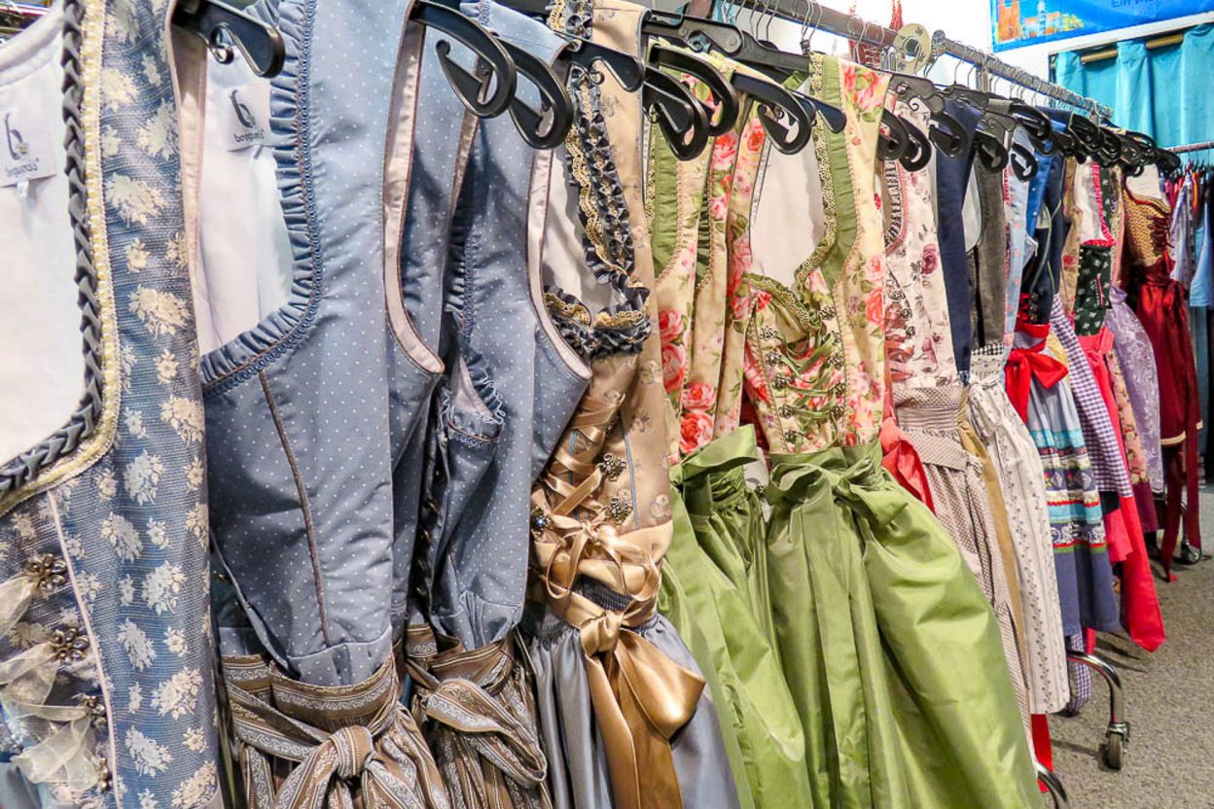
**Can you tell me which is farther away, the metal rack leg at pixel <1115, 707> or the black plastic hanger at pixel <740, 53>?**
The metal rack leg

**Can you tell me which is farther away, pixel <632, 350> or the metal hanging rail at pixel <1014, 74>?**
The metal hanging rail at pixel <1014, 74>

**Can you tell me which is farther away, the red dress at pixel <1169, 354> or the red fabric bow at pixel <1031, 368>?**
The red dress

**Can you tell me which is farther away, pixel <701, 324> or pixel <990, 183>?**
Pixel <990, 183>

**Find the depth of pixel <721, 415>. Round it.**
1.5 m

